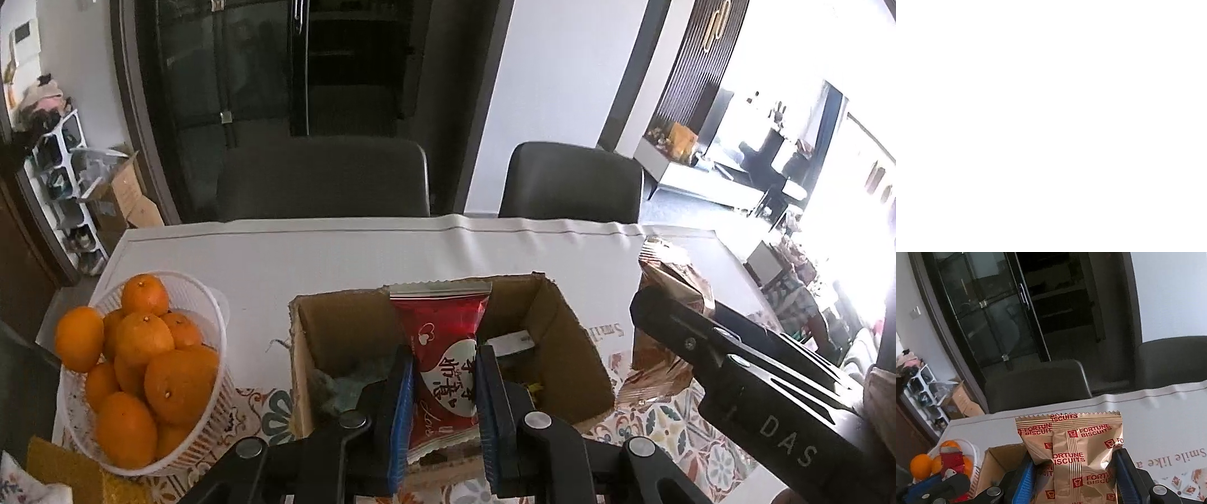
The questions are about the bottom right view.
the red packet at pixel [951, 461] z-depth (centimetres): 14.1
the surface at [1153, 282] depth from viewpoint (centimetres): 101.3
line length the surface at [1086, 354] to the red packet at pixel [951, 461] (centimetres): 230.9
